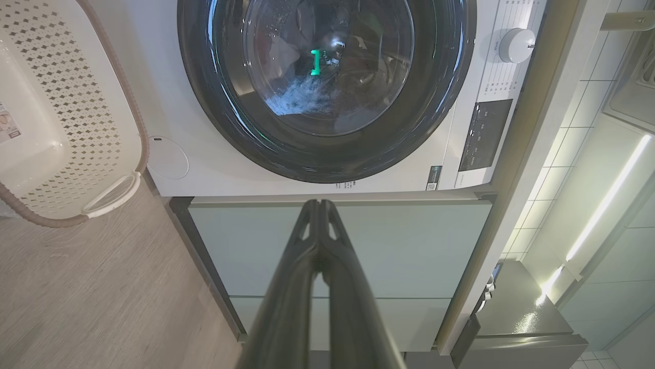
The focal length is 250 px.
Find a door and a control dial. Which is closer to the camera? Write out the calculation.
Door: pixel (328, 159), depth ~ 51.6 cm
Control dial: pixel (515, 45), depth ~ 42.9 cm
Compare the depths: 42.9 < 51.6
Closer: control dial
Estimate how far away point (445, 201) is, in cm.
61.0
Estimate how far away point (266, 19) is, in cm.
42.8
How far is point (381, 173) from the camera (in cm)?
55.3
